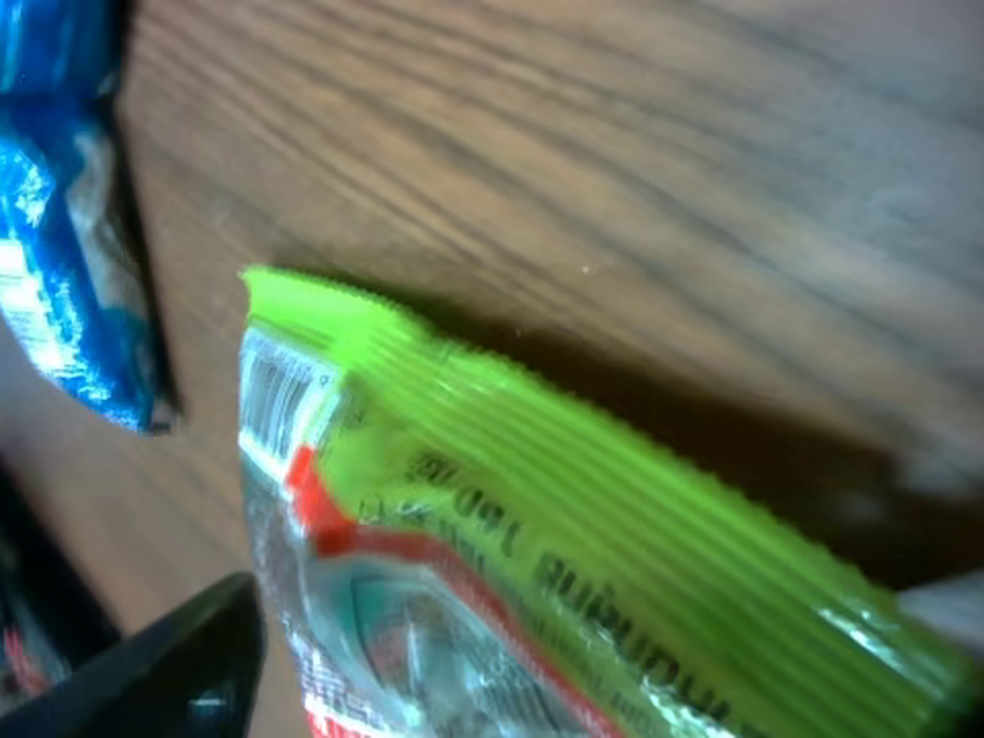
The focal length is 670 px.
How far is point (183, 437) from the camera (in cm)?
21.6
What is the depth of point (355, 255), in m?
0.132
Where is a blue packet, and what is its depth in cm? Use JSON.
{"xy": [15, 165], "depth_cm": 16.4}
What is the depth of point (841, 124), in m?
0.072
